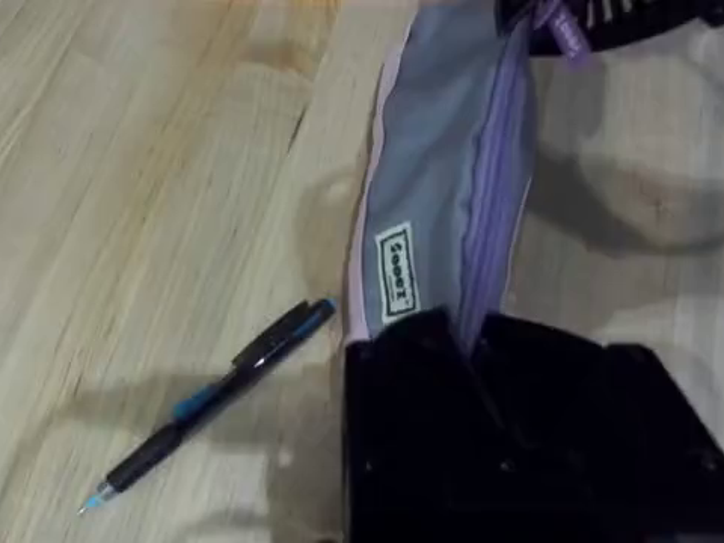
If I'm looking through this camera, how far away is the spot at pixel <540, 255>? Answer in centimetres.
I'd estimate 30.6cm.

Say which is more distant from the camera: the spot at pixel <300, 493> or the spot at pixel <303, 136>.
Looks like the spot at pixel <303, 136>.

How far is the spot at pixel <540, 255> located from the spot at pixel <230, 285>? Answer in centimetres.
About 16.8cm apart.

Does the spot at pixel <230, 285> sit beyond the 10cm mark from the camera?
Yes

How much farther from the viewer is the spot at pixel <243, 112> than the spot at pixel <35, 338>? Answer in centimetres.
The gap is 5.2cm.

